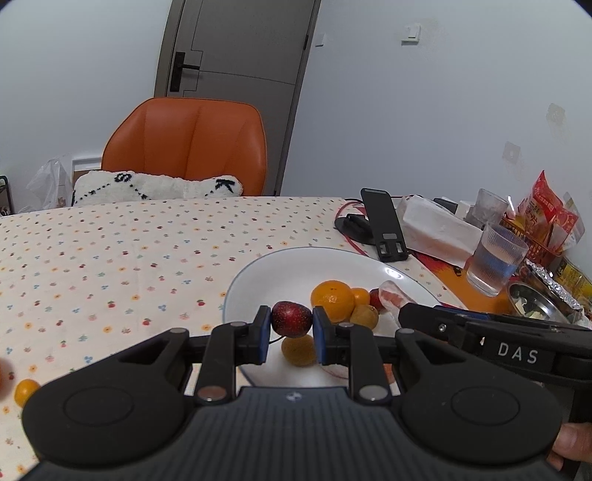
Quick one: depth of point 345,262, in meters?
roughly 0.287 m
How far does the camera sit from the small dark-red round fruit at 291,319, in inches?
roughly 5.5 in
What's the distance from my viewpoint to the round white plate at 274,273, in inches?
roughly 10.0 in
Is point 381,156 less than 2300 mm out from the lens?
yes
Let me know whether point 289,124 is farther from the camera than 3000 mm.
no
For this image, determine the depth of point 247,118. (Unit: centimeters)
roughly 65.7 cm
